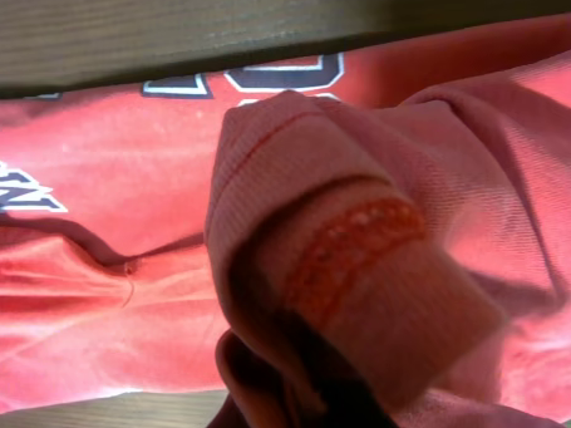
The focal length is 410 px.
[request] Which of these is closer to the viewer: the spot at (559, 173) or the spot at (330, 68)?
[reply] spot at (559, 173)
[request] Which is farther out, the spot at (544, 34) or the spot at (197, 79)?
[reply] spot at (197, 79)
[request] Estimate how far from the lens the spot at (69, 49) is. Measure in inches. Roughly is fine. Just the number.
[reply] 8
